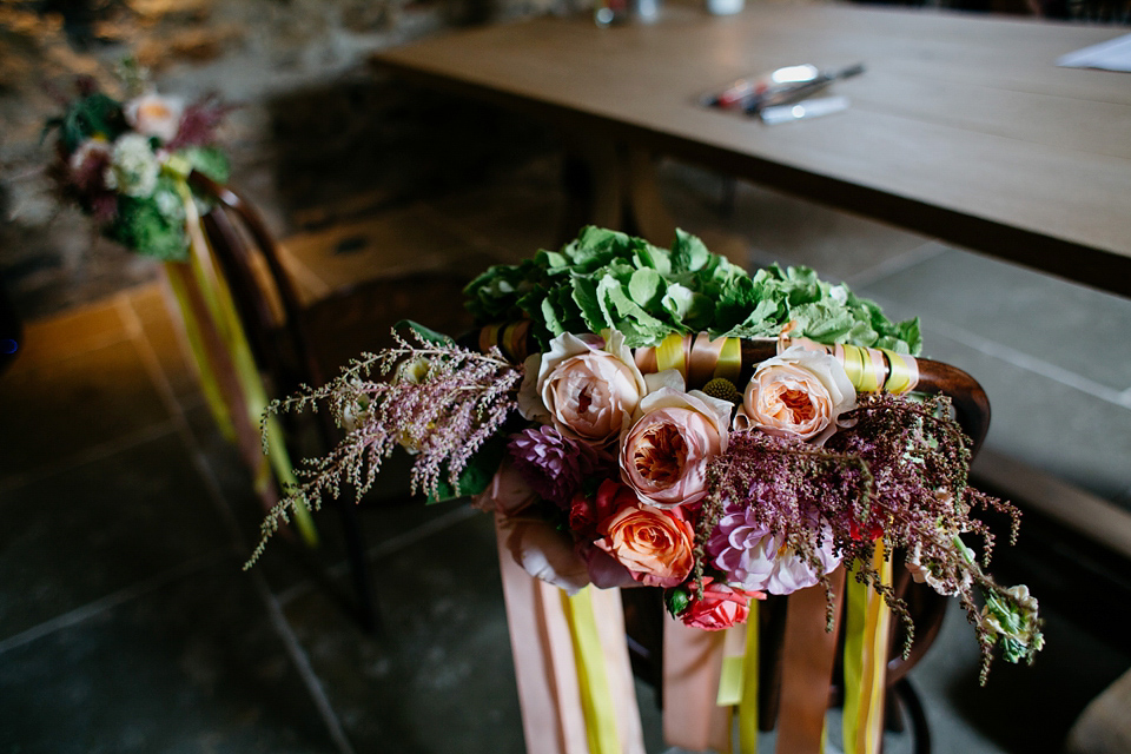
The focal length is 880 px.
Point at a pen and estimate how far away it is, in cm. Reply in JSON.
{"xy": [799, 90], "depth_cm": 107.5}
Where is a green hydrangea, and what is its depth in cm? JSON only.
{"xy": [675, 295], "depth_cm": 55.4}
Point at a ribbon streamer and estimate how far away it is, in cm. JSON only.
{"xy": [227, 356], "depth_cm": 109.7}
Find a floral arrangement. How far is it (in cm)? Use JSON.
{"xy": [676, 435], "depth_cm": 50.6}
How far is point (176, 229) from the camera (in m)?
1.00
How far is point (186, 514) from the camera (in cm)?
132.3
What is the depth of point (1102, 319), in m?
1.53
